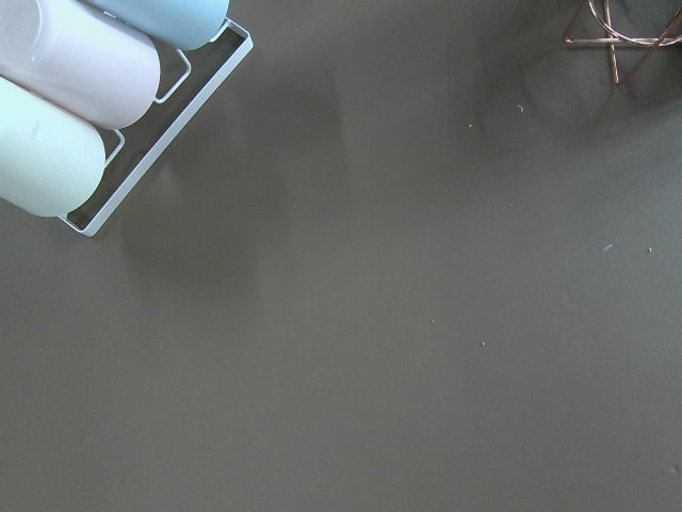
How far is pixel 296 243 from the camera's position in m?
0.413

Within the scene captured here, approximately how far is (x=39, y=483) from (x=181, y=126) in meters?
0.312

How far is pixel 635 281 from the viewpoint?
1.279 feet

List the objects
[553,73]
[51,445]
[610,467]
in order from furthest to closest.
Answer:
[553,73] → [51,445] → [610,467]

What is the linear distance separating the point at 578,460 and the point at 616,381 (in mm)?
66

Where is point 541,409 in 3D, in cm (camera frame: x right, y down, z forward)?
(15.1, 11.3, 37.5)

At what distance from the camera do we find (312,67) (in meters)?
0.445

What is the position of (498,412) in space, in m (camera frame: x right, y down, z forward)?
(0.119, 0.116, 0.376)

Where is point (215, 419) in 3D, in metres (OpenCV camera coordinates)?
(-0.098, 0.125, 0.387)

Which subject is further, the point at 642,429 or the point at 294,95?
the point at 294,95

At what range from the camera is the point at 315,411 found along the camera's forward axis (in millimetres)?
384

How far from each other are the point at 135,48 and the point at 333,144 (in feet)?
0.550

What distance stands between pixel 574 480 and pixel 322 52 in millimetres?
405

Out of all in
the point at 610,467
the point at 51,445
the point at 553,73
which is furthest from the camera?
the point at 553,73

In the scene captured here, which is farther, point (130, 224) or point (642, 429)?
point (130, 224)

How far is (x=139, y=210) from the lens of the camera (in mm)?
427

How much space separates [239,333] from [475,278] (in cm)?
19.5

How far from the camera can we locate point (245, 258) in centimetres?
41.3

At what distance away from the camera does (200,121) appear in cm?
44.0

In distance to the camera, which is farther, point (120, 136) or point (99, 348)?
point (120, 136)

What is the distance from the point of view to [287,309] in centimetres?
40.2

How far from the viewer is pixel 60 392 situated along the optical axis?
0.398m

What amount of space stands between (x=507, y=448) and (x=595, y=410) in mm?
72
